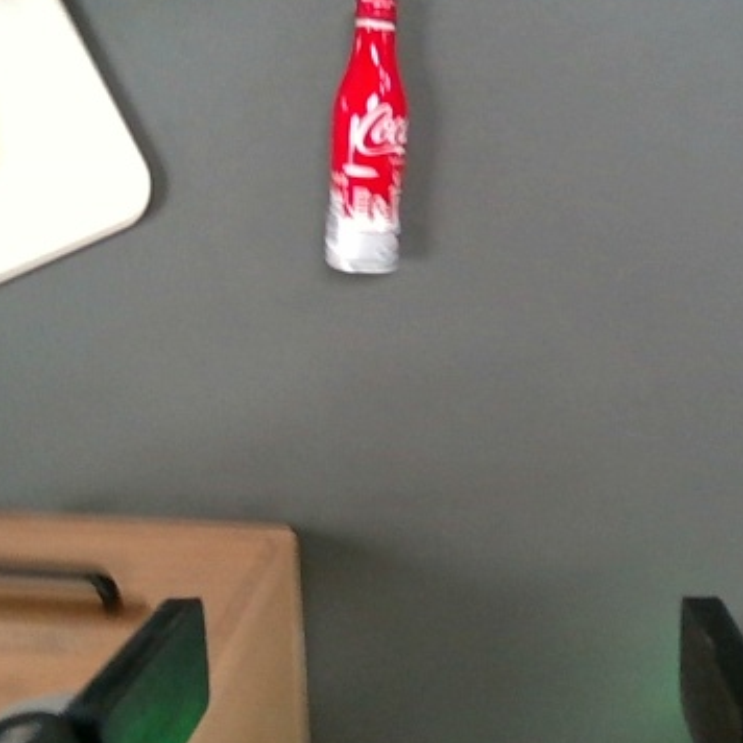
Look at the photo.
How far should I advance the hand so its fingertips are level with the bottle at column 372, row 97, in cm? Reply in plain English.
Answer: To be level with the bottle at column 372, row 97, the gripper must still advance 39.6 cm.
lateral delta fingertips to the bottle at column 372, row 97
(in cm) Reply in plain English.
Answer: To line the gripper up with the bottle at column 372, row 97, it needs to move 6.6 cm left.
